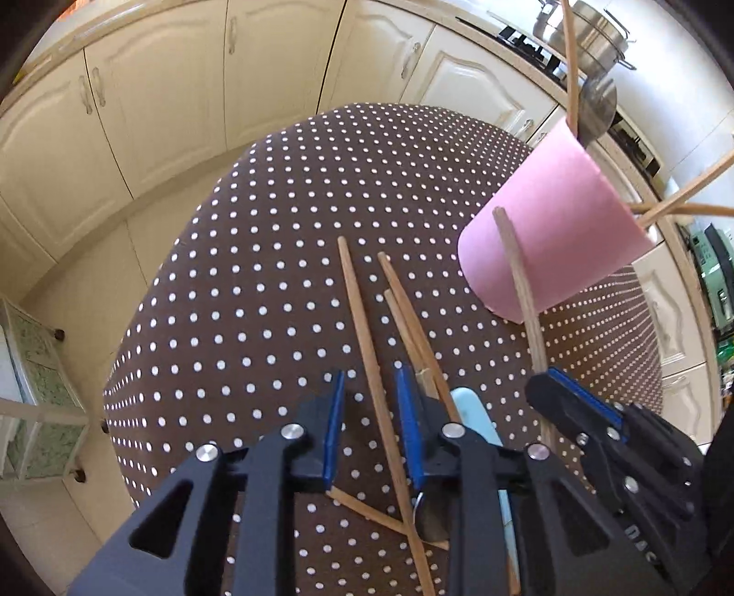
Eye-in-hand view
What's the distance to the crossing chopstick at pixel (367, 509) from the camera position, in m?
The camera is 0.109 m from the crossing chopstick at pixel (367, 509).
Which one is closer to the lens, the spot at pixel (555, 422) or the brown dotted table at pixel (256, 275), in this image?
The spot at pixel (555, 422) is nearer.
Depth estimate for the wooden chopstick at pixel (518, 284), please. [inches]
5.1 in.
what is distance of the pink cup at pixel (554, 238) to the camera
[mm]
Approximately 111 mm.
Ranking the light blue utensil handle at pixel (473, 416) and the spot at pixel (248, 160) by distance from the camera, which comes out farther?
That would be the spot at pixel (248, 160).
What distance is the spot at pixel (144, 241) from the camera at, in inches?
Estimated at 30.6 in.
